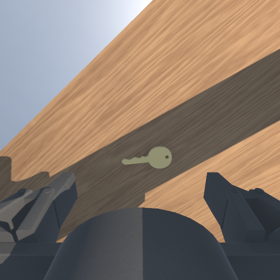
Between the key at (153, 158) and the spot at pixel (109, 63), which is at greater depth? key at (153, 158)
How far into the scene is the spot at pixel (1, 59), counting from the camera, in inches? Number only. 6.0
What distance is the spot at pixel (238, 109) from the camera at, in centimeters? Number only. 16.0
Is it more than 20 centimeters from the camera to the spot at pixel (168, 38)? Nope
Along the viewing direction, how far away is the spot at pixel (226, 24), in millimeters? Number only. 137
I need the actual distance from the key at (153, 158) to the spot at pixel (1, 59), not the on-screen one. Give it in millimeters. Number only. 176
